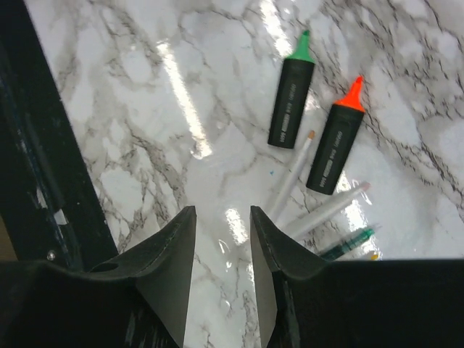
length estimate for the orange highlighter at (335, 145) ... 10 cm.
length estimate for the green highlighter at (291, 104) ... 10 cm.
